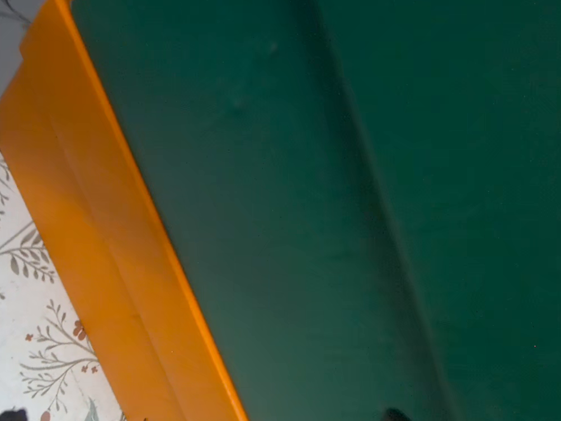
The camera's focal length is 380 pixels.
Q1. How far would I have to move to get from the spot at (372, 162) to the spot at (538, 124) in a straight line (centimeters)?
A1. My estimate is 2.9 centimeters.

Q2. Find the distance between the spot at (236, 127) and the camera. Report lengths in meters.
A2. Roughly 0.111 meters from the viewpoint.

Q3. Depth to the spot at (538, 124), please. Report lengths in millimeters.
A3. Around 80 millimeters.

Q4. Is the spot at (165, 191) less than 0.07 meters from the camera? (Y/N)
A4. N

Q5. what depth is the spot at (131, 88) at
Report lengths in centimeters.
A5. I'd say 12.7 centimeters.

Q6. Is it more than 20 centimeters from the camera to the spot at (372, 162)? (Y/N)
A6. N

